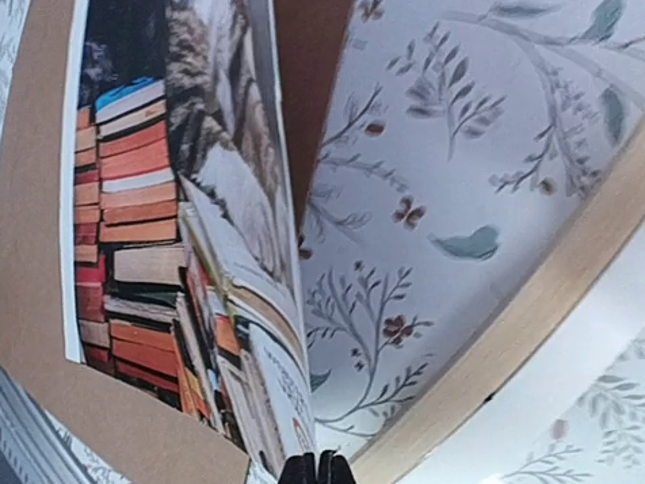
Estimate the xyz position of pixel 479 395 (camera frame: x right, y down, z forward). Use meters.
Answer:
(0.057, 0.056, 0.157)

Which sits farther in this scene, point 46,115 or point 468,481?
point 46,115

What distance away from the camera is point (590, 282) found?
13.9 centimetres

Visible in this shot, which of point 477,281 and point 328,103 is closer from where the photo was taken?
point 477,281

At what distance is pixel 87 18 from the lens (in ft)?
0.863

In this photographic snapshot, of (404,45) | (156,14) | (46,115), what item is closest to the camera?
(404,45)

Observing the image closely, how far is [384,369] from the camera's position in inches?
7.76

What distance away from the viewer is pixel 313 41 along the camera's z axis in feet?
0.655

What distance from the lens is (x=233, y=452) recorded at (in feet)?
0.767

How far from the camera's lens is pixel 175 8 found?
21.2 centimetres

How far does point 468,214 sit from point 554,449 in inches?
4.22

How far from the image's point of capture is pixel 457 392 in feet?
0.523

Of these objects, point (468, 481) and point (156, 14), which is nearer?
point (468, 481)

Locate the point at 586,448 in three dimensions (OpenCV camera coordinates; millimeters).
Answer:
(111, 87, 160)

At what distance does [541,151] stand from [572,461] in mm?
130

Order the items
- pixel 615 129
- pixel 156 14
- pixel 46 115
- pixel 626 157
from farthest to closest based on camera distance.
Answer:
pixel 46 115 → pixel 156 14 → pixel 615 129 → pixel 626 157

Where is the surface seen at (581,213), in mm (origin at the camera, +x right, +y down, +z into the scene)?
(87, -9, 138)

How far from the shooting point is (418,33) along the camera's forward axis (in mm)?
179

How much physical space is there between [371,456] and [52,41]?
13.69 inches

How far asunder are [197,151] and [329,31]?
0.082 meters

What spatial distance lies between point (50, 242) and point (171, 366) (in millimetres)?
143

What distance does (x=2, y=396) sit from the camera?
1.202 ft

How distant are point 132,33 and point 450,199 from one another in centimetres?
20.1
